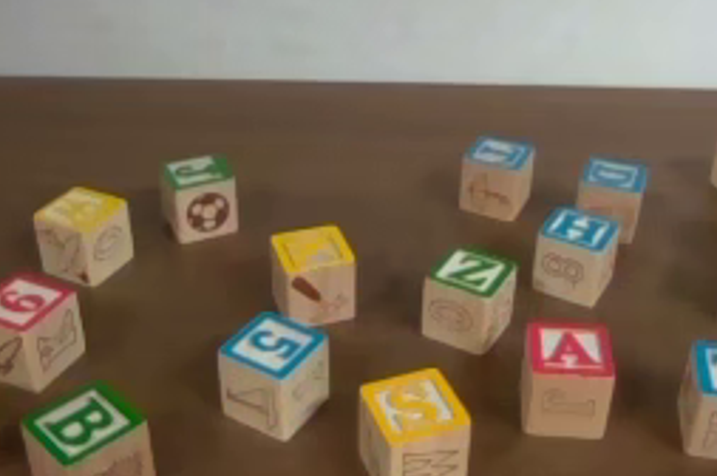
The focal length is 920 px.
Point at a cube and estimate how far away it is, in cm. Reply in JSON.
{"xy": [571, 381], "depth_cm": 33.0}
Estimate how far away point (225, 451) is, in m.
0.332
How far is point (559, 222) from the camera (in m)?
0.417
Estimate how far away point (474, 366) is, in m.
0.377
